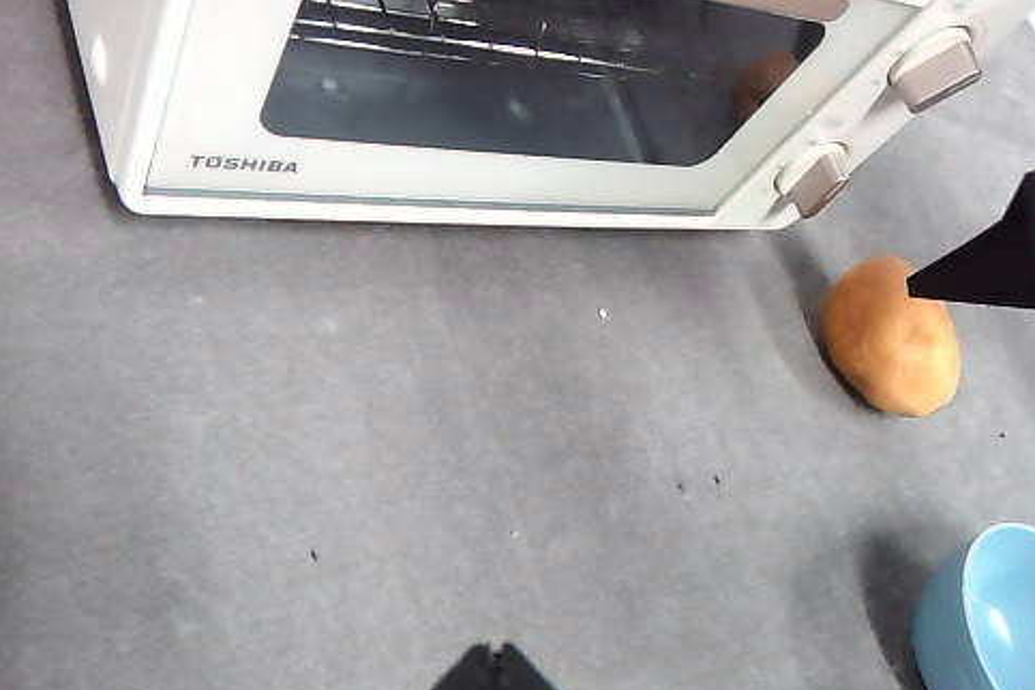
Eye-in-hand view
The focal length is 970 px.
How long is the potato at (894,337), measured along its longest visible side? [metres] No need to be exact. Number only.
0.09

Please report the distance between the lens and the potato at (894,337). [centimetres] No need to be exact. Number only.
53

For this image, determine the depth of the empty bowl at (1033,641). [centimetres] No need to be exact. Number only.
51

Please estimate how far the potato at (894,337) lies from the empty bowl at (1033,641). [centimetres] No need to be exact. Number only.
18

